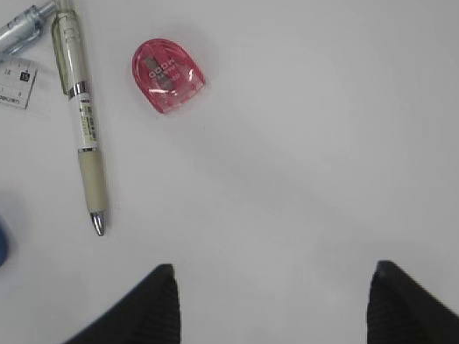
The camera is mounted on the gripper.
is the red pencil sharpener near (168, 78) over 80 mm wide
No

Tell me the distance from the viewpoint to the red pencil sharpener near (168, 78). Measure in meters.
0.266 m

